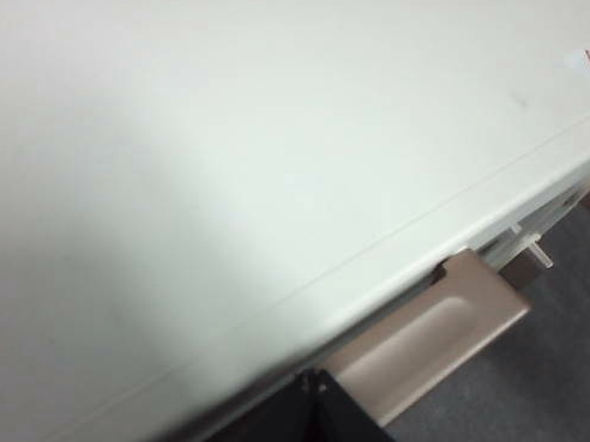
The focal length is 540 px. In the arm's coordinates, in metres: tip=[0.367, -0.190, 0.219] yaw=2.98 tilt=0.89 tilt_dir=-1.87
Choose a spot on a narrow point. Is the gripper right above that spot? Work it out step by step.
Narrow point: pixel (311, 388)
Going straight down, the gripper lands at: (312, 420)
Offset right in the image ≈ -0.001 m
Offset up in the image ≈ 0.003 m
Image right, in the arm's axes = (cos(yaw), sin(yaw)) = (cos(2.98), sin(2.98)) = (-0.987, 0.161)
Image up, in the arm's axes = (-sin(yaw), cos(yaw)) = (-0.161, -0.987)
Move = offset right × image right + offset up × image up = -0.001 × (-0.987, 0.161) + 0.003 × (-0.161, -0.987) = (0.001, -0.003) m
Goal = tip + move = (0.367, -0.190) + (0.001, -0.003) = (0.368, -0.193) m
Distance to move = √(0.001² + (-0.003)²) = 0.003 m
Lined up (within 0.02 m)? 0.003 < 0.02, so yes
